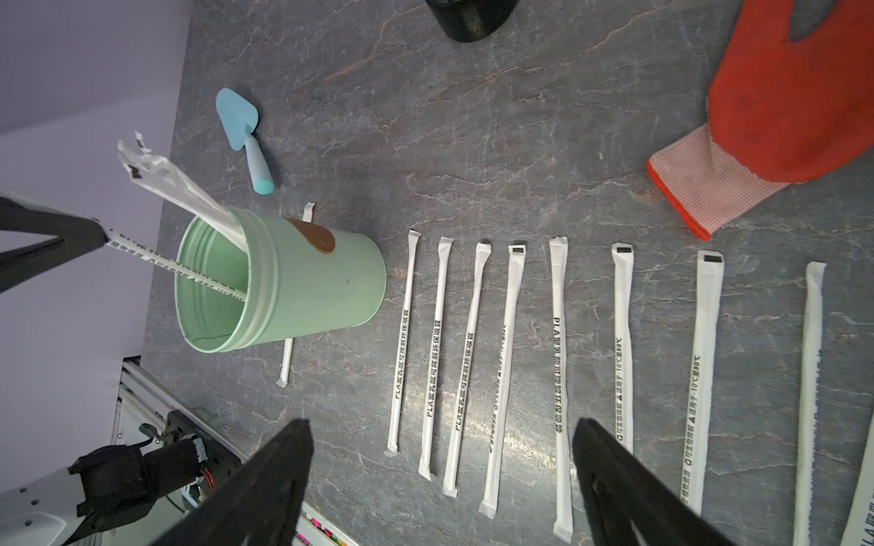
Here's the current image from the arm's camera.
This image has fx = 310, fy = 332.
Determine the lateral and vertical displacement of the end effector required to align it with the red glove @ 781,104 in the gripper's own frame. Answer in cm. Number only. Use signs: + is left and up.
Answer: -22.4, 8.6
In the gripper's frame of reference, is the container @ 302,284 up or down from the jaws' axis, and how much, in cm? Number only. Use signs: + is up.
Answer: -3.7
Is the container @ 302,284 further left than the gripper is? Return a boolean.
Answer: true
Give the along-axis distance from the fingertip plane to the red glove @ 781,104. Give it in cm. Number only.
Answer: 16.4
